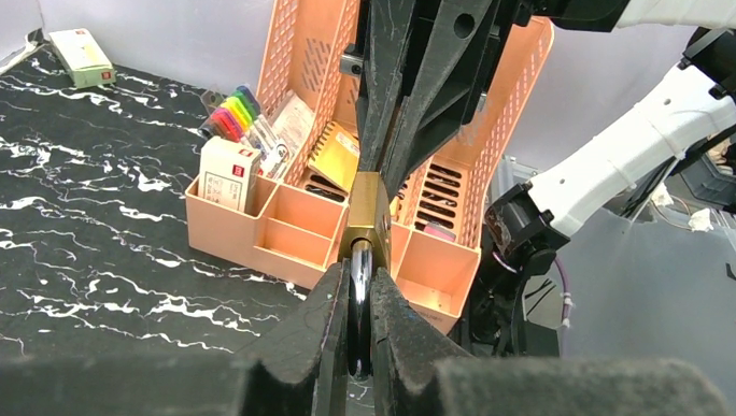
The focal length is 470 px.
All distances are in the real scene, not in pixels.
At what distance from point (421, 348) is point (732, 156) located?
289.4 cm

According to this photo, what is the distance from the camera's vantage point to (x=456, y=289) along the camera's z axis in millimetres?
550

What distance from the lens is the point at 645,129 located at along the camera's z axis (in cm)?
45.2

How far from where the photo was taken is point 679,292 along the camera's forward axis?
0.698m

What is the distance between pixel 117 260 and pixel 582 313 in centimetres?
58.5

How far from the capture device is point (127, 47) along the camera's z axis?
0.779m

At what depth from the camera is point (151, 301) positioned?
490 mm

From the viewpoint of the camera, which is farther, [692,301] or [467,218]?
[692,301]

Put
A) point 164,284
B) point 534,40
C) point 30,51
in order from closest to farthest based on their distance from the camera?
point 164,284, point 534,40, point 30,51

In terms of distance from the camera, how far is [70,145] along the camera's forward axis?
61.5cm

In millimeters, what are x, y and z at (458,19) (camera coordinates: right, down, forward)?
(36, -75, 187)

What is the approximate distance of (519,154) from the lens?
823 mm

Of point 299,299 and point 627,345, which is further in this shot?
point 627,345

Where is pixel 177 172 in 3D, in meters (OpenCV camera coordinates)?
(-0.258, -0.048, 0.627)

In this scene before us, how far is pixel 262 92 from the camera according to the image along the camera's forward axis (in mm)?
625

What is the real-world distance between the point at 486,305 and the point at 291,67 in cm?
44.0

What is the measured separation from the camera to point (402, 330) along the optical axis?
0.090m

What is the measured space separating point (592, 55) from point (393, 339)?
0.730 meters

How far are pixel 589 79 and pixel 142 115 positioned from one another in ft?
2.218

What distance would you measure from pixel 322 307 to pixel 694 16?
377 millimetres

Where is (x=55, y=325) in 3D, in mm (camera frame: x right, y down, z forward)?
(-307, 115, 449)

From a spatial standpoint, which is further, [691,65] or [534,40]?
[534,40]

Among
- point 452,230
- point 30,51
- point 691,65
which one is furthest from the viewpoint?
point 30,51
